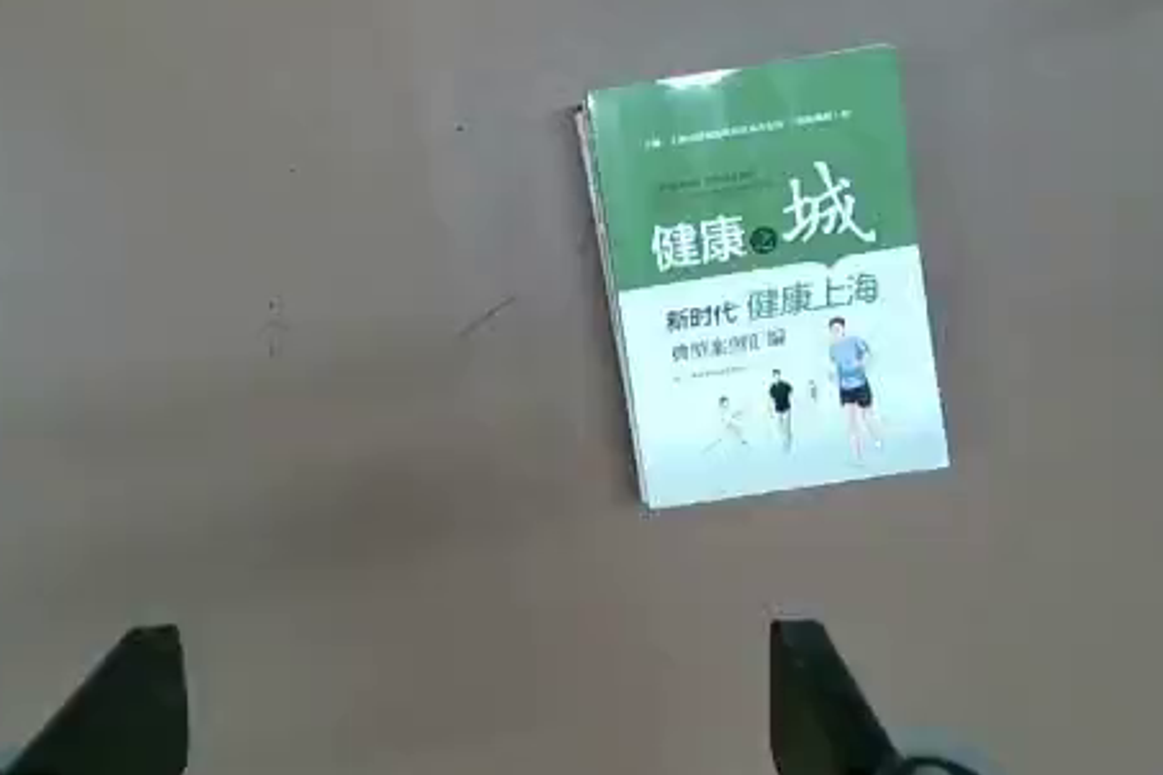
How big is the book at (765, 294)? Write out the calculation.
Actual size ≈ 23.7 cm
Opposite edges: (734, 71), (793, 485)
Apparent size = √((793 − 734)² + (485 − 71)²) = 418 px
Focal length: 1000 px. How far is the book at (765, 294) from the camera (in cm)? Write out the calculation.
Depth = focal length × actual size ÷ apparent size = 1000 × 23.7 ÷ 418 = 56.7 cm
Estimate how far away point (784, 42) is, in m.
0.592
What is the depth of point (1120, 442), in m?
0.609
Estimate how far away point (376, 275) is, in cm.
60.0
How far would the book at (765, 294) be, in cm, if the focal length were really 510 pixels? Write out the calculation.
Depth = focal length × actual size ÷ apparent size = 510 × 23.7 ÷ 418 = 28.9 cm
